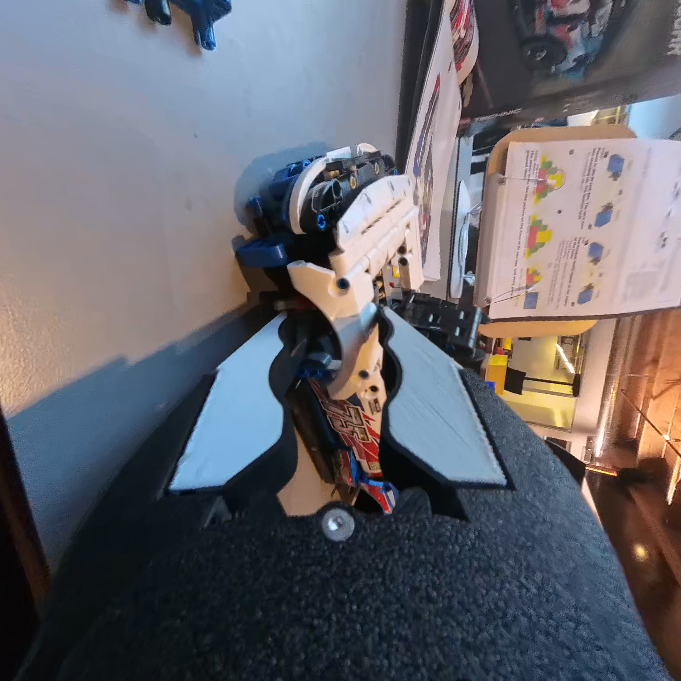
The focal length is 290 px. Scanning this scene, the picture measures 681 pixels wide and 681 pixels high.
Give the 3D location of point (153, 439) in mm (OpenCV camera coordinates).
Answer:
(-46, 24, 71)

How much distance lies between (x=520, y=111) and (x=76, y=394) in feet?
1.84

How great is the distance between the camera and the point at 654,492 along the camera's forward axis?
16.253ft

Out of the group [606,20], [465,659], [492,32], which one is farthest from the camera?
[492,32]

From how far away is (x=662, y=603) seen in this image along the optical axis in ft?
11.46

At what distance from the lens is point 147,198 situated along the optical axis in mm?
93

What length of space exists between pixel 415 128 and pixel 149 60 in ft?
0.77

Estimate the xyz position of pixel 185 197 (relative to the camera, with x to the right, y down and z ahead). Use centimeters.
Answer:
(-5.6, -5.2, 10.3)

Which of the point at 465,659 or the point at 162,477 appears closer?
the point at 465,659

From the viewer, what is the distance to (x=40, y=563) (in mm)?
79

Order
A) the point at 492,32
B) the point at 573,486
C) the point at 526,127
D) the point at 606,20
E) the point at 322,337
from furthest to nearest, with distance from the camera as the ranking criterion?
the point at 526,127 → the point at 492,32 → the point at 606,20 → the point at 322,337 → the point at 573,486

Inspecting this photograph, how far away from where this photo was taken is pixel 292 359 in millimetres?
130

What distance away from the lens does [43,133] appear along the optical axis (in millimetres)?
71

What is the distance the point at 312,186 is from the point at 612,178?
611 millimetres

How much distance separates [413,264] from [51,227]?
17.1cm

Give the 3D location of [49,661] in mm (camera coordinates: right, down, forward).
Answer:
(-41, 45, 40)

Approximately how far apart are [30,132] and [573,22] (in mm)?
562

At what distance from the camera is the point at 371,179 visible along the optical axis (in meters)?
0.14

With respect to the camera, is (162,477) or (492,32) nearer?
(162,477)

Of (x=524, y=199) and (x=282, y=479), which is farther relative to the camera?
(x=524, y=199)

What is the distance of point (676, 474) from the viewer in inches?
165.78

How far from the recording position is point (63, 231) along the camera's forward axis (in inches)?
3.01

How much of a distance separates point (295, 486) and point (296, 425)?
0.04m
